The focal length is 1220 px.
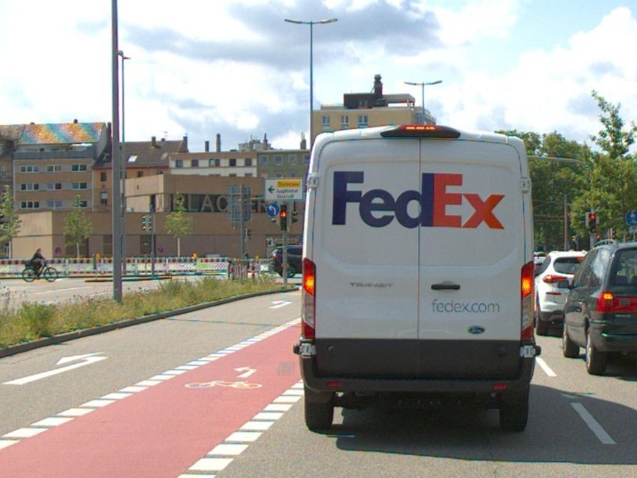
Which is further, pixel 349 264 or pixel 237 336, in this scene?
pixel 237 336

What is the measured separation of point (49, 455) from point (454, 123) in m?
4.01

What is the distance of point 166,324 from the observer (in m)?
26.8

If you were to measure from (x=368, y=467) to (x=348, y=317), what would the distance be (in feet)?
4.30

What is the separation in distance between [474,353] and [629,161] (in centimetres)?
2775

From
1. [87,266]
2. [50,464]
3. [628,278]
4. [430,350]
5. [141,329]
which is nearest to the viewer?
[50,464]

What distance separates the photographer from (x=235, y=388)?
14.3m

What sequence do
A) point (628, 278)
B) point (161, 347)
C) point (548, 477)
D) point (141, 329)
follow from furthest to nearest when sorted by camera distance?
point (141, 329)
point (161, 347)
point (628, 278)
point (548, 477)

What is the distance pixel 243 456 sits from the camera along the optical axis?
9.40m

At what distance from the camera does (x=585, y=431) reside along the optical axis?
1073 cm

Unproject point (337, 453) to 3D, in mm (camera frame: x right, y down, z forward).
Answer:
(153, 1617, 9657)

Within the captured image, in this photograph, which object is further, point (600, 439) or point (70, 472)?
point (600, 439)

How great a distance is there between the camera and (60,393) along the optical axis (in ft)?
45.3

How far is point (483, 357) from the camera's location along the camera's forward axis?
9737 mm

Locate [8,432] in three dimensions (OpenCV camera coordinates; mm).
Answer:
(-2626, 1579, 10776)

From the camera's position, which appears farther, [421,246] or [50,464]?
[421,246]

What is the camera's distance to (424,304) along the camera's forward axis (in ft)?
32.0

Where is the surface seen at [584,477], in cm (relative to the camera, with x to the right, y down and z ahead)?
(186, 160, 837)

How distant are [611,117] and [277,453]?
3020 centimetres

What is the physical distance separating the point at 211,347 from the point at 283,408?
8.24 m

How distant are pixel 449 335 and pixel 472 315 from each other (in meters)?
0.24

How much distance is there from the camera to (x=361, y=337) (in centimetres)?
984

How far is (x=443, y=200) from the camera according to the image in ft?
32.4
